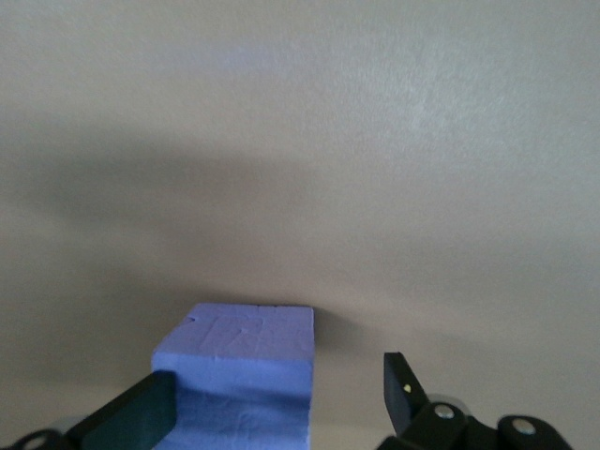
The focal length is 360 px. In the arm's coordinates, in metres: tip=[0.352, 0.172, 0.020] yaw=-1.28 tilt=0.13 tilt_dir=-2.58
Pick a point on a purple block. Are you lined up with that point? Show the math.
Purple block: at (241, 370)
Where the gripper would land: (278, 358)
Gap right in the picture ~ -0.013 m
Gap up in the picture ~ 0.013 m (measured in the arm's xy plane; from this camera angle, the point appears below the landing spot)
Picture right, in the arm's axes = (cos(yaw), sin(yaw)) = (cos(-1.28), sin(-1.28)) = (0.287, -0.958)
Picture up, in the arm's axes = (-sin(yaw), cos(yaw)) = (0.958, 0.287)
Move = gap right * picture right + gap up * picture up = -0.013 * (0.287, -0.958) + 0.013 * (0.958, 0.287) = (0.009, 0.016) m
Target = tip + move = (0.352, 0.172) + (0.009, 0.016) = (0.361, 0.188) m
Length of the move = sqrt(0.009**2 + 0.016**2) = 0.018 m
Lined up (within 0.02 m)? 0.018 < 0.02, so yes
